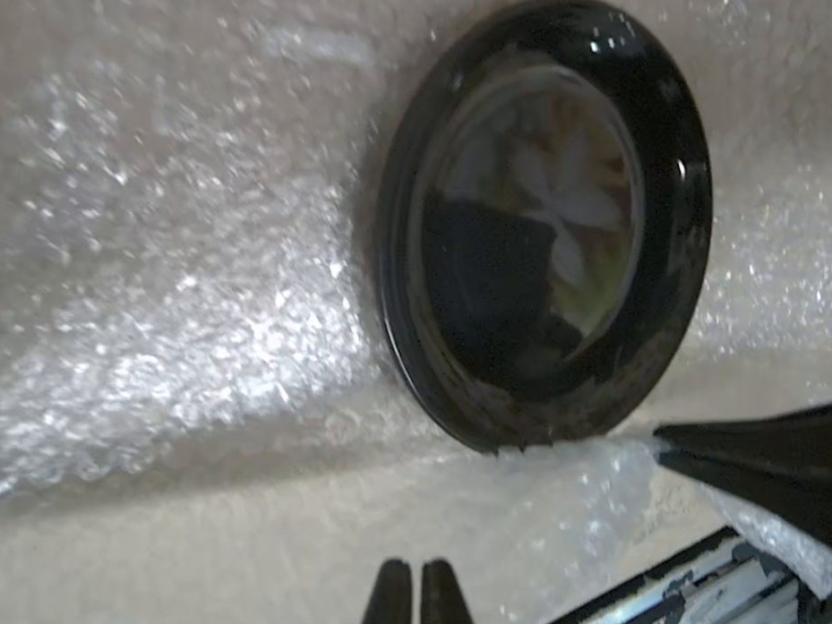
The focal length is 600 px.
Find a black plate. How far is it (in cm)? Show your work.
Pixel: (544, 219)
Edges: (513, 4), (570, 441)
Span in the image = √((570 − 513)² + (441 − 4)²) = 441 px
Physical span ≈ 14.9 cm
Depth = focal length × physical span / span in the image = 600 × 14.9 / 441 = 20.3 cm
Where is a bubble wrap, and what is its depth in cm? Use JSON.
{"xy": [164, 192], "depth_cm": 16.3}
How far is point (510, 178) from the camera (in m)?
0.21
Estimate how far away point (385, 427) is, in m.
0.21
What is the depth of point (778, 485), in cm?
16.8
